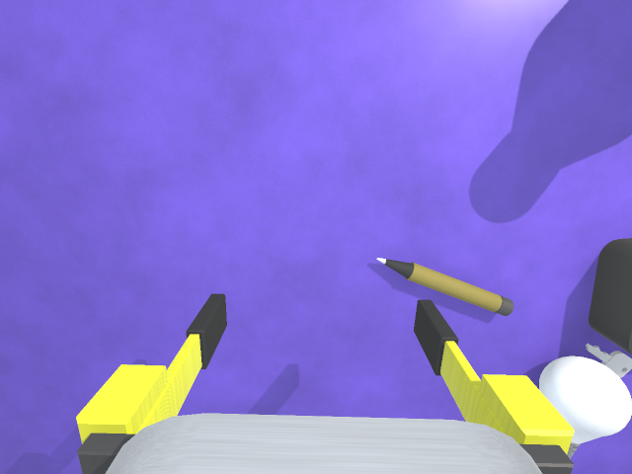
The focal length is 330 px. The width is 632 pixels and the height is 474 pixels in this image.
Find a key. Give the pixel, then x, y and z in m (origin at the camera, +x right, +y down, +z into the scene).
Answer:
[612,359], at (0.230, 0.095, 0.255)

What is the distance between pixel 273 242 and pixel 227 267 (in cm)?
3.9

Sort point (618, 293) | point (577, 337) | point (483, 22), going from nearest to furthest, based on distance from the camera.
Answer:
point (483, 22)
point (618, 293)
point (577, 337)

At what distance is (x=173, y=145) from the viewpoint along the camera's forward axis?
0.713 feet

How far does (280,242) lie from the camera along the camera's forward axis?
0.769 ft

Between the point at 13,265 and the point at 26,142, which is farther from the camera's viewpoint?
the point at 13,265

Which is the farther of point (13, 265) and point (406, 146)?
point (13, 265)

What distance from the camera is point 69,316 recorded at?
250 millimetres

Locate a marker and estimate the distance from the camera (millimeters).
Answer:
(451, 286), 229 millimeters

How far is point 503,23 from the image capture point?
198 mm

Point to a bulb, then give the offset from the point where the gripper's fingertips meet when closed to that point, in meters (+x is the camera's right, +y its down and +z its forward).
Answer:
(587, 398), offset (0.176, 0.068, 0.052)

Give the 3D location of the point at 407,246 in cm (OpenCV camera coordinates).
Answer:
(6.5, 0.7, 23.5)

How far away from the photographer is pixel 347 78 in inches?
8.12

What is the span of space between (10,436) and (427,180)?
400mm

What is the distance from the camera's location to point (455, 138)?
215 millimetres

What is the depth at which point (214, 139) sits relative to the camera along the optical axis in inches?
8.51

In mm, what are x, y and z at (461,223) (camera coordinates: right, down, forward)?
(102, -9, 230)

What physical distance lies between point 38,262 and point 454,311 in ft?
1.02

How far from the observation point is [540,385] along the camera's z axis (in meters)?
0.24

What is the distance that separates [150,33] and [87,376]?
25.9 cm
